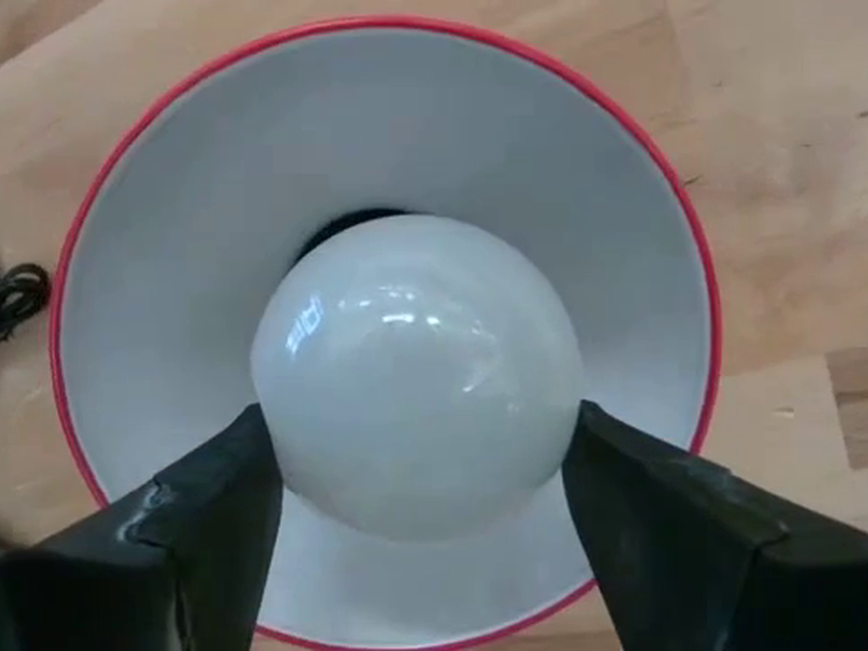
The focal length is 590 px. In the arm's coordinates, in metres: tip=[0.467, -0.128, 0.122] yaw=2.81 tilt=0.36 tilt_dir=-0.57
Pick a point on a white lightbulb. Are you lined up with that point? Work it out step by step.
White lightbulb: at (418, 369)
Spot straight below the gripper: (425, 426)
Offset right in the image ~ 0.003 m
Offset up in the image ~ 0.017 m
Image right, in the arm's axes = (cos(yaw), sin(yaw)) = (cos(2.81), sin(2.81)) = (-0.946, 0.326)
Image up, in the arm's axes = (-sin(yaw), cos(yaw)) = (-0.326, -0.946)
Move = offset right * image right + offset up * image up = 0.003 * (-0.946, 0.326) + 0.017 * (-0.326, -0.946) = (-0.008, -0.015) m
New position = tip + move = (0.467, -0.128) + (-0.008, -0.015) = (0.459, -0.143) m
Distance to move = sqrt((-0.008)**2 + (-0.015)**2) = 0.017 m
Lined up (within 0.02 m)? 0.017 < 0.02, so yes
